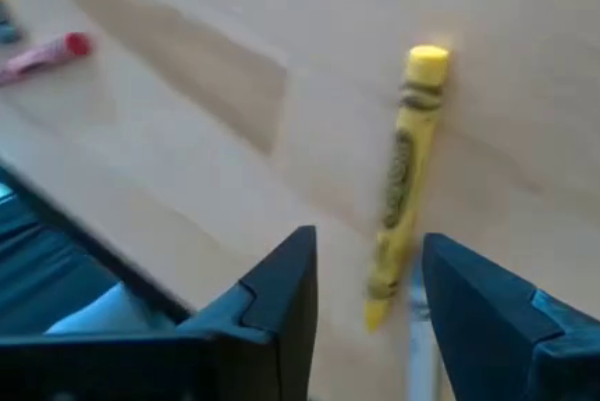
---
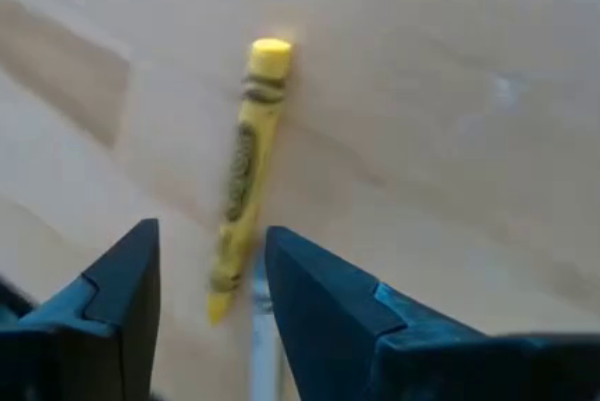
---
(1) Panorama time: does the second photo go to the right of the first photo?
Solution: yes
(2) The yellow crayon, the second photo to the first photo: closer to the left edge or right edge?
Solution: right edge
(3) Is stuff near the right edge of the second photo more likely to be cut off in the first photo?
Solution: yes
